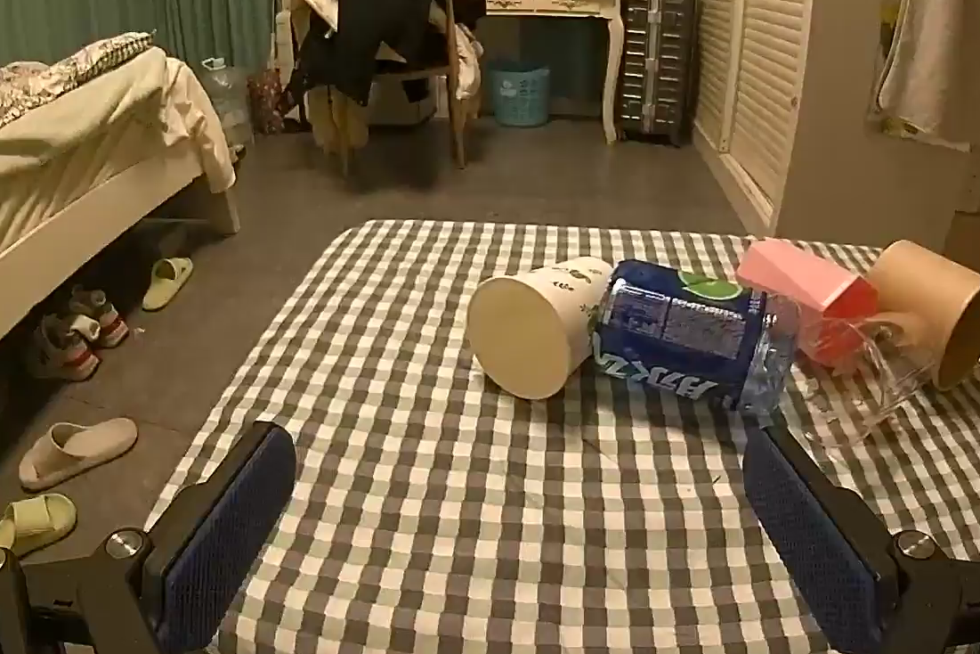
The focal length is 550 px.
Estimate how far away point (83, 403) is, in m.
0.909
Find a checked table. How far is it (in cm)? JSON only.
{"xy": [521, 554], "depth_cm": 21.5}
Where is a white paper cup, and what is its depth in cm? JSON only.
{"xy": [533, 326], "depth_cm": 28.4}
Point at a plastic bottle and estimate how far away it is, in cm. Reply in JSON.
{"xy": [684, 334], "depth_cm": 27.5}
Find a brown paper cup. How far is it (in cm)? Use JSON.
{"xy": [943, 310], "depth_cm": 27.2}
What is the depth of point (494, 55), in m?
2.686
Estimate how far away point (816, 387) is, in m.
0.307
